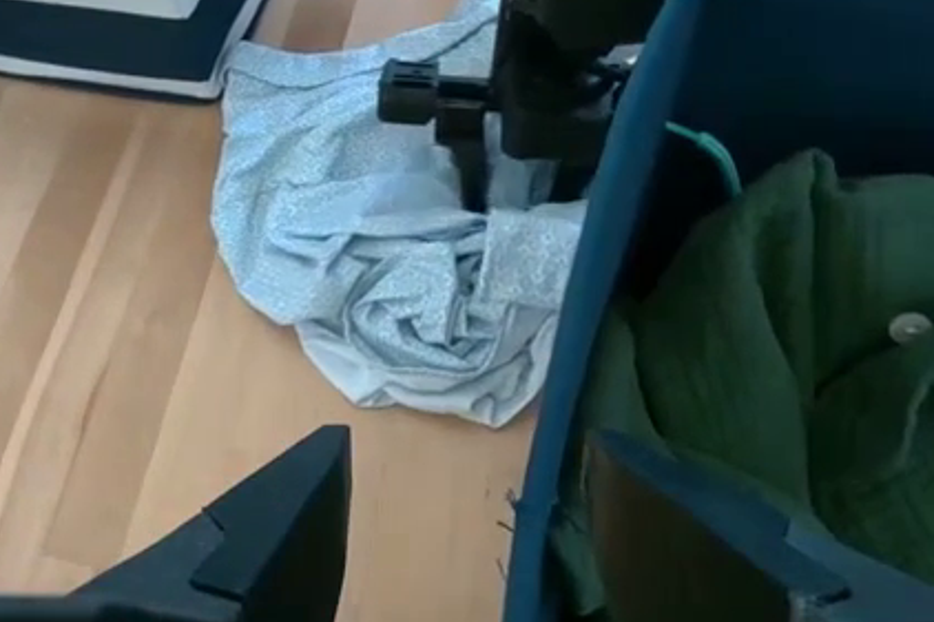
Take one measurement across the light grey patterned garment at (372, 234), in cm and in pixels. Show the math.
Actual size: about 21.1 cm
Endpoints: (232, 272), (546, 188)
Size in pixels = sqrt((546 - 232)^2 + (272 - 188)^2) = 325 px
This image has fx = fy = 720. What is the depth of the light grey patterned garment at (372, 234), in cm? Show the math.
Depth = focal length * actual size / size in pixels = 720 * 21.1 / 325 = 46.7 cm
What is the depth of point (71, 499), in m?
0.436
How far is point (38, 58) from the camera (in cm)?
52.6
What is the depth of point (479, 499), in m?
0.426
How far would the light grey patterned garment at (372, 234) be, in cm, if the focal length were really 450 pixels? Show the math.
Depth = focal length * actual size / size in pixels = 450 * 21.1 / 325 = 29.2 cm
